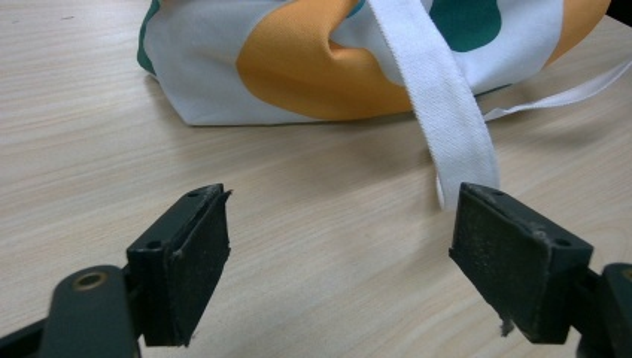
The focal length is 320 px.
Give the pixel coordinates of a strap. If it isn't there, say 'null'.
455,112
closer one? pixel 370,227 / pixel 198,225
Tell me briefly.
It's pixel 198,225.
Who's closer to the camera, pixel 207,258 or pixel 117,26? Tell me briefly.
Pixel 207,258 sits closer.
